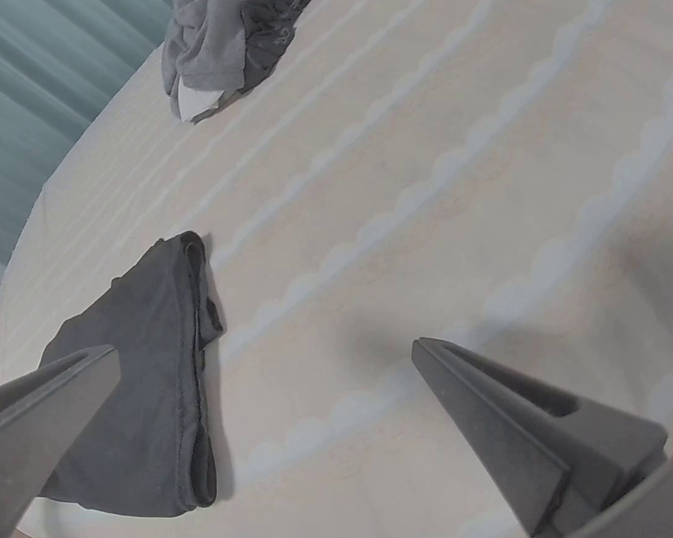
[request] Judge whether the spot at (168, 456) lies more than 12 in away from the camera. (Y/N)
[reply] N
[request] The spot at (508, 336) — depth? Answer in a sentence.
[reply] Looking through the camera, the spot at (508, 336) is about 13.7 cm away.
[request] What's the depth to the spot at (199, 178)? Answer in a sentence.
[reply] The depth of the spot at (199, 178) is 31.2 cm.
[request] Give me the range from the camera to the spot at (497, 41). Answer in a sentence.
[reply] The distance from the camera to the spot at (497, 41) is 18.0 cm.
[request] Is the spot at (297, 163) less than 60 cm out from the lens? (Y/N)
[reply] Y
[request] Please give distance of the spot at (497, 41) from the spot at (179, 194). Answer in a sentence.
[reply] The distance of the spot at (497, 41) from the spot at (179, 194) is about 33.5 cm.
